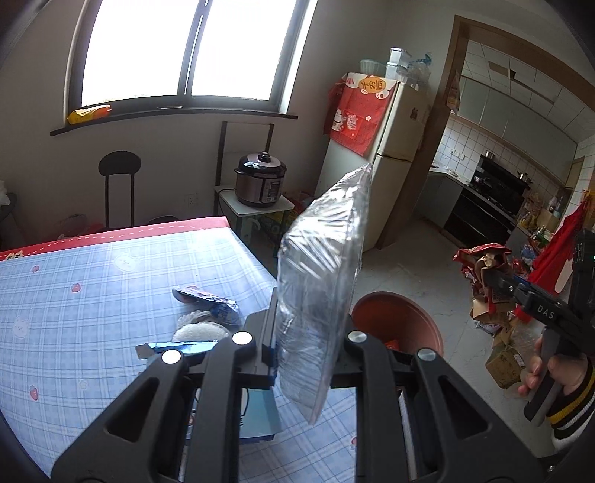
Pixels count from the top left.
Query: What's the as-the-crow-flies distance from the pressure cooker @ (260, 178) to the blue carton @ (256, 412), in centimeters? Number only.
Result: 111.2
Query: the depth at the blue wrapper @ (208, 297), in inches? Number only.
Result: 12.4
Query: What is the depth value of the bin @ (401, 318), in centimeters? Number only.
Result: 54.7
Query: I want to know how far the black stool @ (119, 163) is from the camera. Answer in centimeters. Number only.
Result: 79.6
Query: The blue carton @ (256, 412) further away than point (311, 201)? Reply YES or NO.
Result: NO
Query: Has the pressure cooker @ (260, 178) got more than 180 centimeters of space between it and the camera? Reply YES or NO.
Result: NO
